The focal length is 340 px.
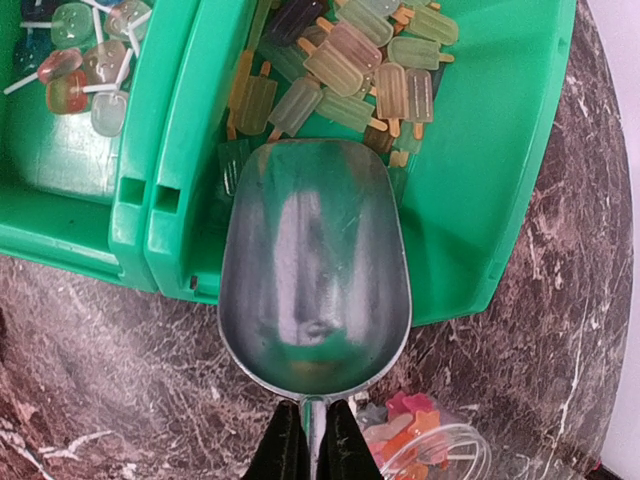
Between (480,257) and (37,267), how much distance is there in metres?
0.215

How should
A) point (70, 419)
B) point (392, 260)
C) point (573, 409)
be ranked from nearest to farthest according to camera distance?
point (392, 260) → point (70, 419) → point (573, 409)

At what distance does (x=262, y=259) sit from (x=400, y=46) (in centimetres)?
12.1

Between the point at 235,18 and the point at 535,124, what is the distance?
103mm

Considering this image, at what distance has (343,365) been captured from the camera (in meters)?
0.090

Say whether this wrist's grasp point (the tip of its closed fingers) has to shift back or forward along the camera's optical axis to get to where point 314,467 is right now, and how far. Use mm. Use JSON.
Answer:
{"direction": "back", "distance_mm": 32}

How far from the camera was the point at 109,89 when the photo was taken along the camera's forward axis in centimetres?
12.4

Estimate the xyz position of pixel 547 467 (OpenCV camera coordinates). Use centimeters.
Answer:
(30.4, 29.1, 29.9)

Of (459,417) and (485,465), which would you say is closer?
(485,465)

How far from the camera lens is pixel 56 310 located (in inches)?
5.92

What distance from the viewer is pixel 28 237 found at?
10.9cm

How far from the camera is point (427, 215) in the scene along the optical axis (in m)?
0.153

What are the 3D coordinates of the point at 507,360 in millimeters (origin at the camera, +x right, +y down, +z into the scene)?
(160, 97, 235)

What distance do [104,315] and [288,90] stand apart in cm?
14.8

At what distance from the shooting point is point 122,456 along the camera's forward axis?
0.555 feet

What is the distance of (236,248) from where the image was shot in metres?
0.105

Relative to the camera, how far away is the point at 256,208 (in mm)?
112

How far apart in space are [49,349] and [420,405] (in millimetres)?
226

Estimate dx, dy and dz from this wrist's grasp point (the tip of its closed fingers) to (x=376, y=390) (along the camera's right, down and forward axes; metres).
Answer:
(0.042, 0.045, 0.112)

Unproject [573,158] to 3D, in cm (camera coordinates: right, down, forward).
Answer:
(22.4, -7.0, 22.7)

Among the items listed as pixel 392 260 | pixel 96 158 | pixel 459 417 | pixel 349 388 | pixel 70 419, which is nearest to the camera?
pixel 349 388

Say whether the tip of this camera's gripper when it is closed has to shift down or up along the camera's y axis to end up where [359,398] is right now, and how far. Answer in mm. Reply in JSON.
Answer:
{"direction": "down", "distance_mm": 49}

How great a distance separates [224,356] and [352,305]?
0.108 meters

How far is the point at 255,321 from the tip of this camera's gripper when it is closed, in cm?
3.3

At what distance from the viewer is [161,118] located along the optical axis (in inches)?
3.07

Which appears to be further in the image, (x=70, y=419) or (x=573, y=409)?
(x=573, y=409)

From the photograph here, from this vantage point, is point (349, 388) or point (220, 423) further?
point (220, 423)
